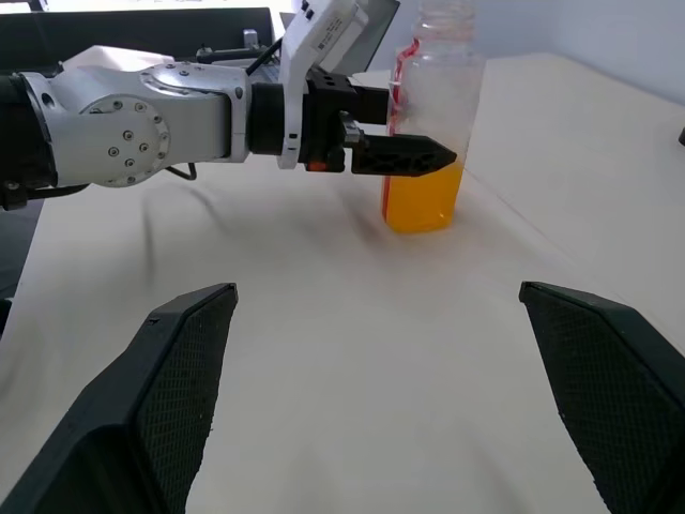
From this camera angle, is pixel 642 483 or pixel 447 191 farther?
pixel 447 191

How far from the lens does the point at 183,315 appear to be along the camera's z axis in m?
0.076

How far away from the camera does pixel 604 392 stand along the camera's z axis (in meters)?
0.073

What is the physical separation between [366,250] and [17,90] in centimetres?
23.6

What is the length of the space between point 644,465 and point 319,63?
0.251 m

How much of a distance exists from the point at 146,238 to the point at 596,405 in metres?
0.339

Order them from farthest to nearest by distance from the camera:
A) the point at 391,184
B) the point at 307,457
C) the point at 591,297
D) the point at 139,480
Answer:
the point at 391,184, the point at 307,457, the point at 591,297, the point at 139,480

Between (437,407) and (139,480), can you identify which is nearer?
(139,480)

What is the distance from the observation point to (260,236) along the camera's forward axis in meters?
0.345

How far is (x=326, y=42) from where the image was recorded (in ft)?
0.777

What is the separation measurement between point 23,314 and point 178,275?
102 mm

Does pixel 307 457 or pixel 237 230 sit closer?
pixel 307 457

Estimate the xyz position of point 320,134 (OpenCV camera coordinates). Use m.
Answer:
(-0.010, -0.080, 0.278)

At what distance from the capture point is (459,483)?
19.9cm

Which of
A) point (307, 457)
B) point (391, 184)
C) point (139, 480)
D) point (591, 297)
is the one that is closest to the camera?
point (139, 480)

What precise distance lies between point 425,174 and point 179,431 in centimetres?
26.0

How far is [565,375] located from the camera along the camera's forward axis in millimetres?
85

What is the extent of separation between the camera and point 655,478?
61 millimetres

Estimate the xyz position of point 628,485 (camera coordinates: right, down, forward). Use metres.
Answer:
(0.047, 0.037, 0.066)

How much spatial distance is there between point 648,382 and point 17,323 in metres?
0.334

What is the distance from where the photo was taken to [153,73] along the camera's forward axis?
25.1cm

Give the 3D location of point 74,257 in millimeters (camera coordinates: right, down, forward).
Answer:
(-203, 2, 323)

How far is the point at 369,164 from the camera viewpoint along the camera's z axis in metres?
0.280
